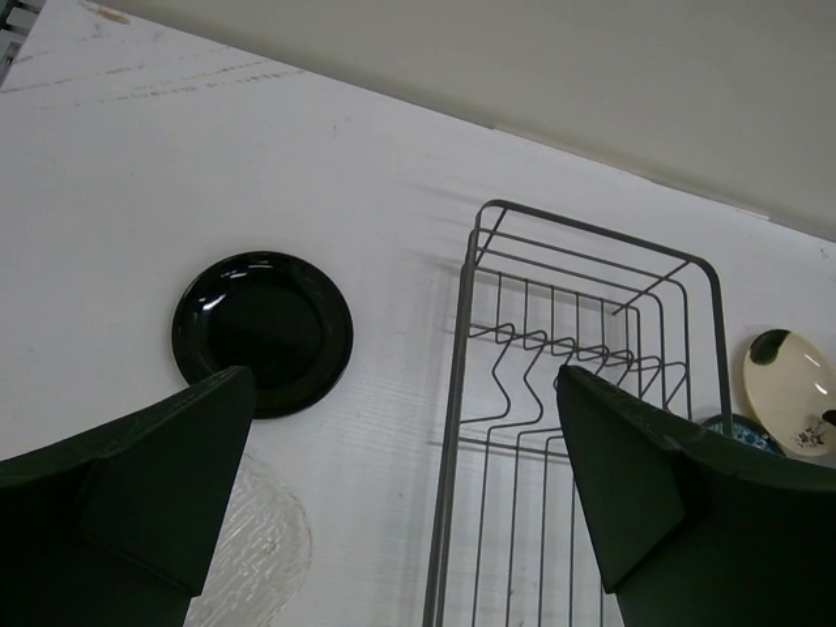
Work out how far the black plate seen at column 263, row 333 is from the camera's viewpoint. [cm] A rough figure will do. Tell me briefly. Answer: That's 45 cm.
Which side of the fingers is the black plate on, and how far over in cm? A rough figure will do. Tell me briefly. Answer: About 13 cm left.
